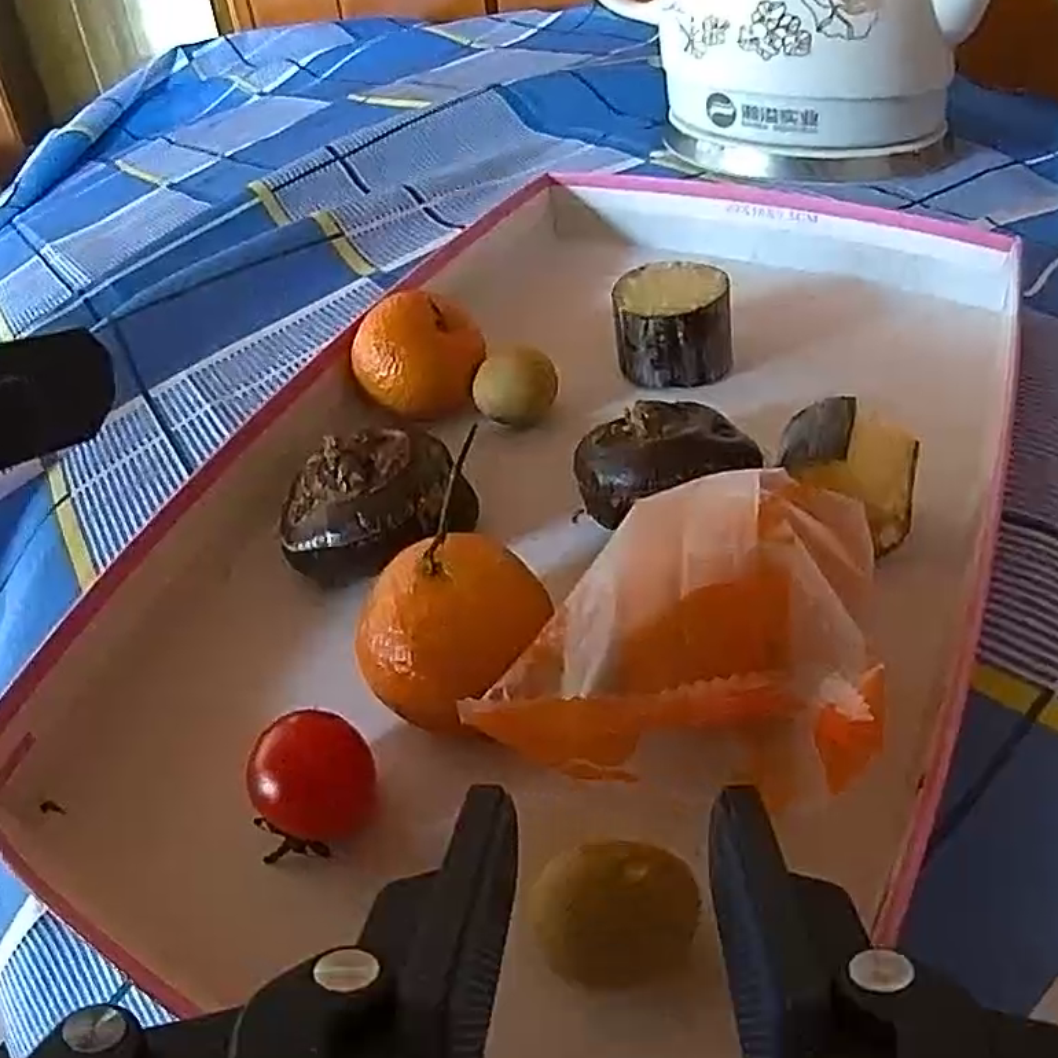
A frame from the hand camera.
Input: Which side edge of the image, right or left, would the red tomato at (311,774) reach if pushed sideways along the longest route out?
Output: right
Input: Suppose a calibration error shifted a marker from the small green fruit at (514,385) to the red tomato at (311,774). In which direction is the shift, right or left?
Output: left
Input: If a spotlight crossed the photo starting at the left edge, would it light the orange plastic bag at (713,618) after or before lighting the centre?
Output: after
